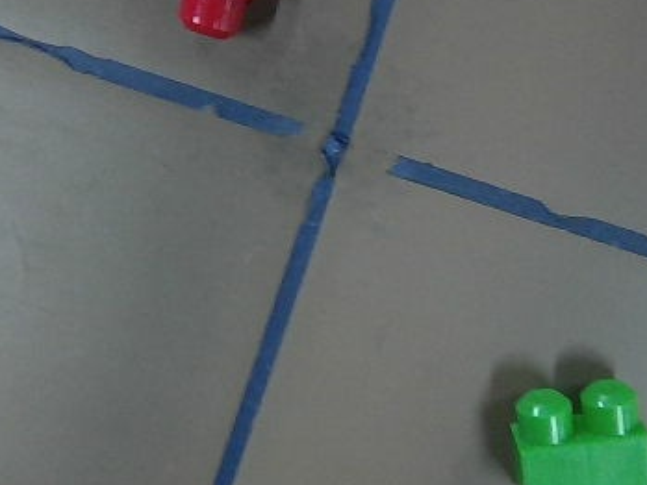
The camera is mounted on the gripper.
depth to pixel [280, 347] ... 41.8cm
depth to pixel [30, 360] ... 42.7cm
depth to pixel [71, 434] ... 43.7cm
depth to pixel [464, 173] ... 38.9cm
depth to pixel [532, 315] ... 40.5cm
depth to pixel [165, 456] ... 43.8cm
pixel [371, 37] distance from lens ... 37.5cm
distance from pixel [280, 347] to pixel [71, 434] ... 11.6cm
